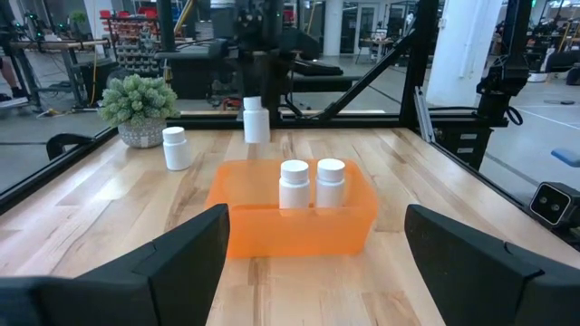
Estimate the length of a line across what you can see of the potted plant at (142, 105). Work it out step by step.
Actual size ≈ 13.9 cm
Edge pixels: (117, 129), (165, 85)
Size in pixels = sqrt((165 - 117)^2 + (129 - 85)^2) = 65 px
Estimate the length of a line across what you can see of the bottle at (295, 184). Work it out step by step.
Actual size ≈ 3.8 cm
Edge pixels: (279, 184), (309, 184)
Size in pixels = 309 - 279 = 30 px
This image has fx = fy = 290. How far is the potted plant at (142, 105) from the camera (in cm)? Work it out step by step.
Distance from the camera = focal length * actual size / size in pixels = 290 * 13.9 / 65 = 62.0 cm
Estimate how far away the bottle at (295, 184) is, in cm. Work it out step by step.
Distance from the camera = focal length * actual size / size in pixels = 290 * 3.8 / 30 = 36.7 cm
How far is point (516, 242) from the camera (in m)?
0.378
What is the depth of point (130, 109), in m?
0.599
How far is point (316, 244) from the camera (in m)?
0.340
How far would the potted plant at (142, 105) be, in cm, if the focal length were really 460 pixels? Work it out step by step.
Distance from the camera = focal length * actual size / size in pixels = 460 * 13.9 / 65 = 98.4 cm
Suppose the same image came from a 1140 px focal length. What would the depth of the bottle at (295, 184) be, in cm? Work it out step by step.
Distance from the camera = focal length * actual size / size in pixels = 1140 * 3.8 / 30 = 144.4 cm
